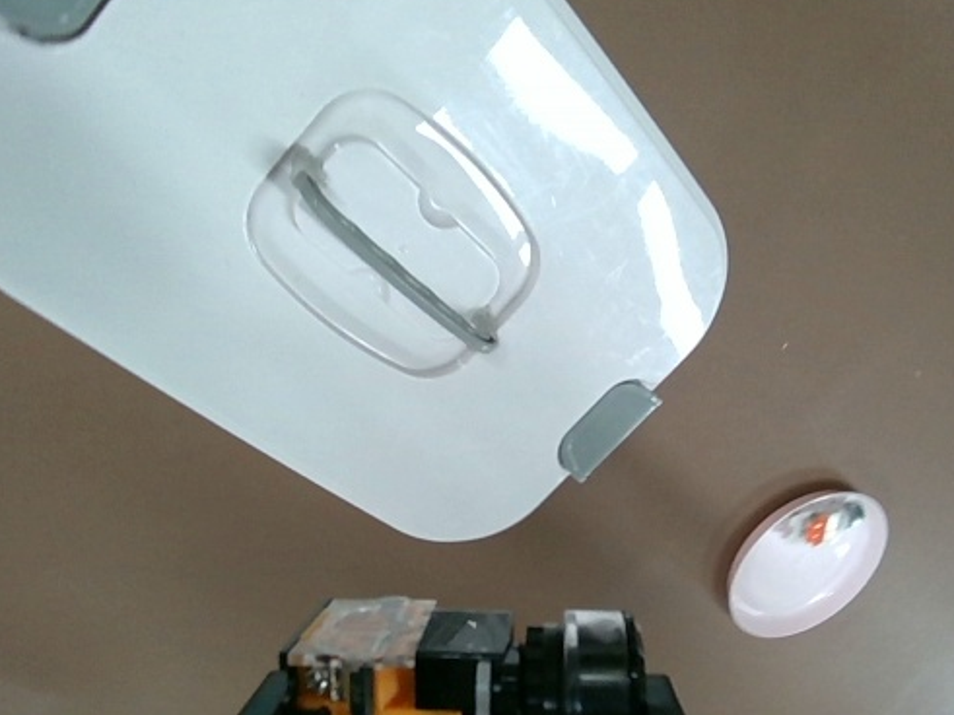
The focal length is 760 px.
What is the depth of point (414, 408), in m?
0.37
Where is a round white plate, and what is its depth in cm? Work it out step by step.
Location: (801, 568)
Edges: (734, 619), (879, 503)
Apparent size = sqrt((879 - 734)**2 + (619 - 503)**2) = 186 px
Physical size ~ 18.6 cm
Distance from the camera = focal length * physical size / apparent size = 760 * 18.6 / 186 = 76.0 cm
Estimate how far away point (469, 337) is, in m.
0.33
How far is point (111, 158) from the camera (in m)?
0.28
